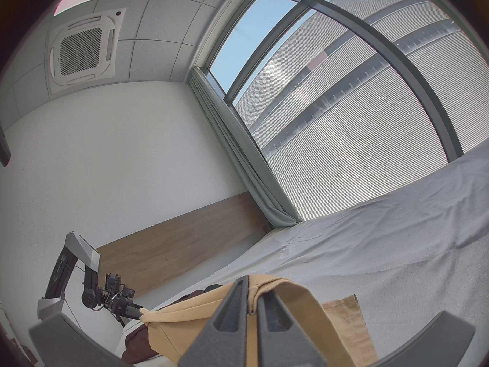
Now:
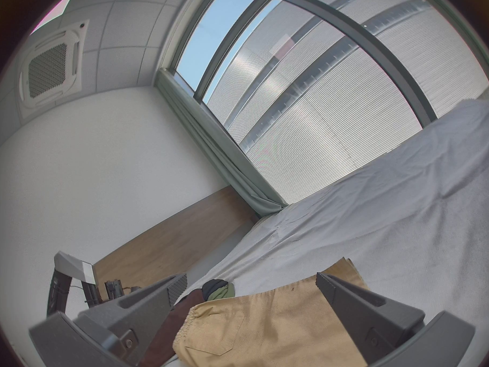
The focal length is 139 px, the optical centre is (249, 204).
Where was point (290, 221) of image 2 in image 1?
[302, 239]
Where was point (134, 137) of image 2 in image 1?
[161, 130]
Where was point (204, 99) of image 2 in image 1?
[234, 102]
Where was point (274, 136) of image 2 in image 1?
[299, 150]
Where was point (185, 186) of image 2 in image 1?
[204, 186]
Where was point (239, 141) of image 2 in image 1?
[262, 147]
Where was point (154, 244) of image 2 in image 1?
[165, 237]
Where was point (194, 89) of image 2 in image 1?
[225, 91]
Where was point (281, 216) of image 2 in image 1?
[295, 232]
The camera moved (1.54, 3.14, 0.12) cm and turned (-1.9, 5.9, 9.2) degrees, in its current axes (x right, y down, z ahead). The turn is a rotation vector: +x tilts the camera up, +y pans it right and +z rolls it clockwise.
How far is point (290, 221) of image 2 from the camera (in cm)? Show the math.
Match in image 1: (302, 239)
Lens distortion: small
Corrected for the turn = (302, 239) rotated by (1.9, -5.9, -9.2) degrees = (290, 226)
Parallax in y = 226 - 221 = 5 px, too small to triangulate
Depth ≈ 78.5 cm
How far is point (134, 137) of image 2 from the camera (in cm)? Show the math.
Match in image 1: (161, 130)
Lens distortion: too large to triangulate
Depth ≈ 101.9 cm
